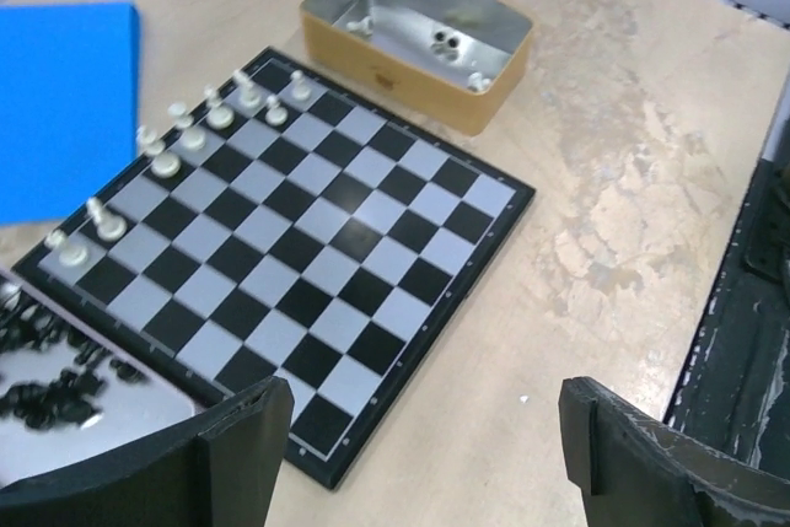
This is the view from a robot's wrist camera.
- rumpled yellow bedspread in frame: no
